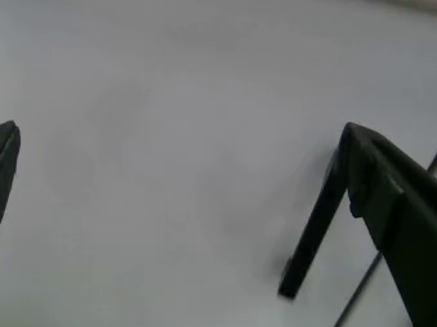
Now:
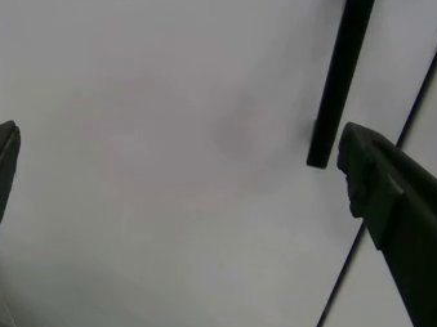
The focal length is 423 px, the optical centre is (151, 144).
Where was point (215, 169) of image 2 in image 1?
[195, 278]
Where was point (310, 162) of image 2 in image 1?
[281, 291]
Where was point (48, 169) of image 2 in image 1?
[37, 242]
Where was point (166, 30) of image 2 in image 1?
[177, 154]
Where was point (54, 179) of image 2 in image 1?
[40, 253]
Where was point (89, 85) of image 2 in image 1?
[97, 181]
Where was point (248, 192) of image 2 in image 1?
[220, 305]
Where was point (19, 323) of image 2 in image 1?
out of view
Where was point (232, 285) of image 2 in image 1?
out of view
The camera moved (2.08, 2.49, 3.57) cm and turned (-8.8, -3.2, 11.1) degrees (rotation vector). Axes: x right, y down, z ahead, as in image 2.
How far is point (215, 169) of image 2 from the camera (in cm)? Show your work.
Match in image 1: (195, 278)
Lens distortion: small
Corrected for the turn = (195, 278) rotated by (8.8, 3.2, -11.1) degrees = (235, 198)
Disparity in y = 198 - 169 = 29 px
Pixels from centre = 198 - 144 = 54 px
Depth = (focal length × move down - pixels from centre × move ahead) / disparity = (423 × 2.49 - 54 × 3.57) / 29 = (1053.27 - 192.78) / 29 = 860.49 / 29 = 29.7 cm
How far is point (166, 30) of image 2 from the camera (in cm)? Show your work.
Match in image 1: (177, 154)
Lens distortion: small
Corrected for the turn = (177, 154) rotated by (8.8, 3.2, -11.1) degrees = (196, 81)
Disparity in y = 81 - 30 = 51 px
Pixels from centre = 81 - 144 = -63 px
Depth = (focal length × move down - pixels from centre × move ahead) / disparity = (423 × 2.49 - (-63) × 3.57) / 51 = (1053.27 - (-224.91)) / 51 = 1278.18 / 51 = 25.1 cm
